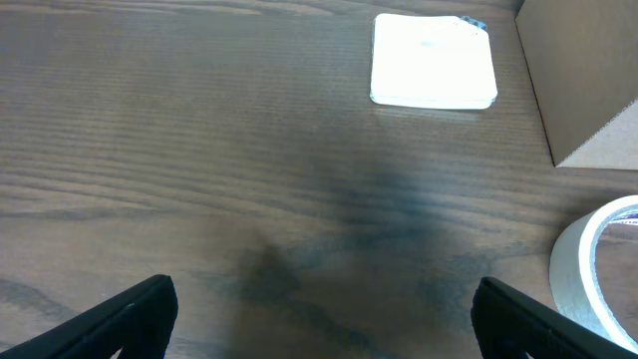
For the fingertips to meet the box at x=579, y=33, what sideways, vertical and forward/back shift is required? (Unit: m) Round it. Answer in JSON. Count right and up and forward as positive. -> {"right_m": 0.15, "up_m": 0.07, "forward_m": 0.13}
Find the distance between the pale tape roll at x=576, y=293 and the camera. (Unit: m) Round it. Answer in JSON. -> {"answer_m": 0.14}
The pale tape roll at x=576, y=293 — left of the gripper or not? Answer in JSON. -> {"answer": false}
